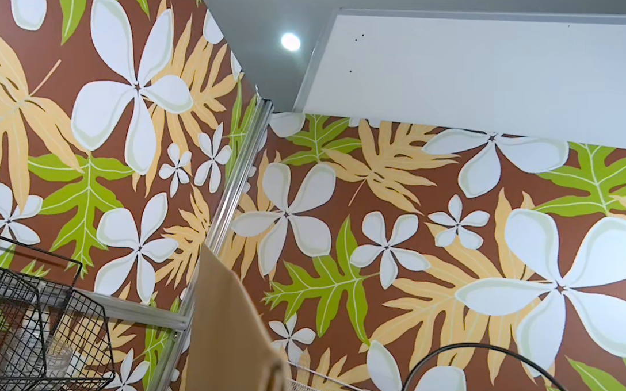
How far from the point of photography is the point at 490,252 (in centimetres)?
74.6

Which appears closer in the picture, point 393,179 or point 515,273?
point 515,273

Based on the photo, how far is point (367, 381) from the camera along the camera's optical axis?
71.3 centimetres

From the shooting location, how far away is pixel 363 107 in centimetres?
94.4

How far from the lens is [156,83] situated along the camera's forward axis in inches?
25.38

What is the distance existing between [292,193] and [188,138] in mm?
267

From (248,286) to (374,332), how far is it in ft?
0.937

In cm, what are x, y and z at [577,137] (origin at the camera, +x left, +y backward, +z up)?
(-43.8, -79.0, 8.4)

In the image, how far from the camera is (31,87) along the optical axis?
1.456 feet

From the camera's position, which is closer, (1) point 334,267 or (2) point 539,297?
(2) point 539,297

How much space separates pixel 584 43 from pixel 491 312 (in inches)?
20.44

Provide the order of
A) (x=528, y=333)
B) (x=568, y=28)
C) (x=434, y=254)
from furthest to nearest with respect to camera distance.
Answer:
(x=568, y=28)
(x=434, y=254)
(x=528, y=333)

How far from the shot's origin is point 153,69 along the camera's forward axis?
635 millimetres

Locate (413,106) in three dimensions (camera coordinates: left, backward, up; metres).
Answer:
(-0.200, -0.911, 0.170)

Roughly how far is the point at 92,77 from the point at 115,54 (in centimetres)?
5.4

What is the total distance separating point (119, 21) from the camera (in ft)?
1.817

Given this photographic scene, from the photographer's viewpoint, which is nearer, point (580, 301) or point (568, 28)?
point (580, 301)

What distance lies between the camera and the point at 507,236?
29.52 inches

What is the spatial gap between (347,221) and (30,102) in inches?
23.59

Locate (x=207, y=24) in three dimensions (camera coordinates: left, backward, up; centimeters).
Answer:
(20.5, -75.0, 30.0)

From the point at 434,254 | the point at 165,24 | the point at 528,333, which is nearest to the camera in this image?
the point at 165,24

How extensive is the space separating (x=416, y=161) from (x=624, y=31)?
41.4 centimetres

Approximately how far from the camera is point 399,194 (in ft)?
2.717
